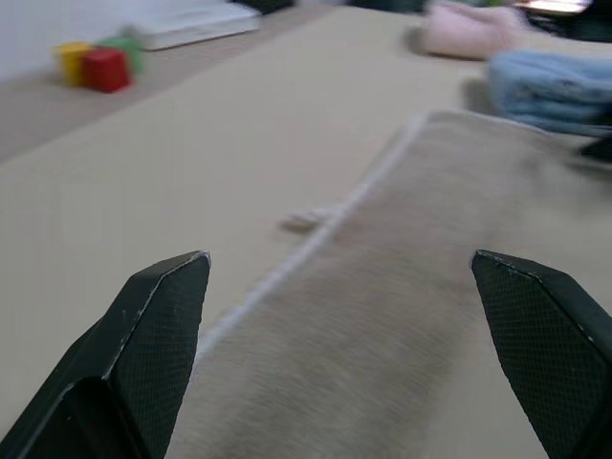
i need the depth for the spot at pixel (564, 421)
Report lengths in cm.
about 6.6 cm

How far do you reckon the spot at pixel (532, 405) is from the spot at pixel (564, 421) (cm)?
about 1.0 cm

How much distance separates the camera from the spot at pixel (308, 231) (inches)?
about 9.8 in

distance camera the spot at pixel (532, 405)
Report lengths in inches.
about 3.0 in

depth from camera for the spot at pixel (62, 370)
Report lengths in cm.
about 5.7 cm

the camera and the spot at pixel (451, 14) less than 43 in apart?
yes

